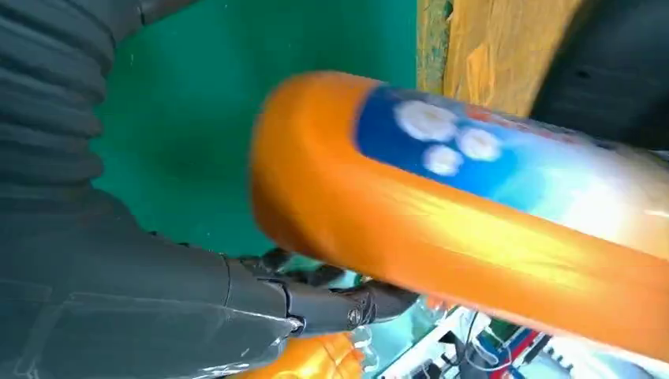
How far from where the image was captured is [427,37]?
27.8 centimetres

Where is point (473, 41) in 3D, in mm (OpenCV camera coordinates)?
(130, -141, 317)

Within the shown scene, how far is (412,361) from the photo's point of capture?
2.769 ft

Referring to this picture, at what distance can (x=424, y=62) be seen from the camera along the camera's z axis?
292 millimetres

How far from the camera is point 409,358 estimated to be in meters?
0.81

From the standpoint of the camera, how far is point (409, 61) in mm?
281

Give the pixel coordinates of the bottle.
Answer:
[474, 222]

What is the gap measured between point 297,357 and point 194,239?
0.618 ft

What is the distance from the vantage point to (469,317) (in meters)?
0.80

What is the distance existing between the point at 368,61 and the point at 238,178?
0.424 feet

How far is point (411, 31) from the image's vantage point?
10.40 inches

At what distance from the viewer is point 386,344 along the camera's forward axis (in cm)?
65.9

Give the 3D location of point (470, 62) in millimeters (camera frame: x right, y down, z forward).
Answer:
(133, -126, 332)
